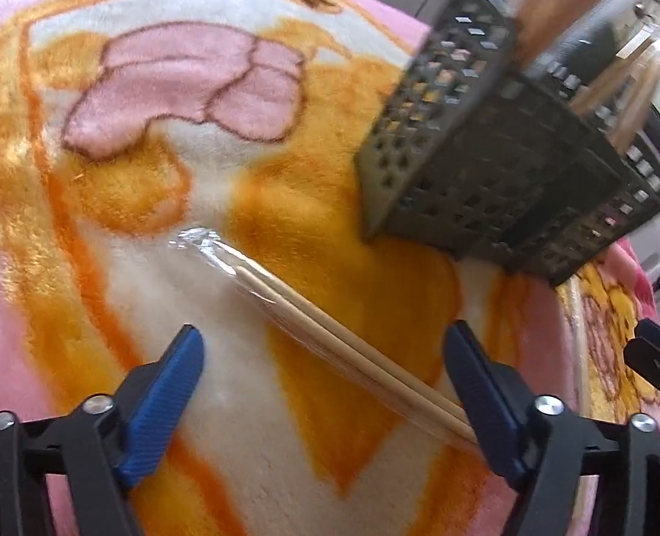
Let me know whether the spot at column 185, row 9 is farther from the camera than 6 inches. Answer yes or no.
Yes.
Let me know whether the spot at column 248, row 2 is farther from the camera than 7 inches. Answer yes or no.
Yes.
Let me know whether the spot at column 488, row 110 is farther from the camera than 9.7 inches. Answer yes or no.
No.
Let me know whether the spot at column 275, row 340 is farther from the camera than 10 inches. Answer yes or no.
No.
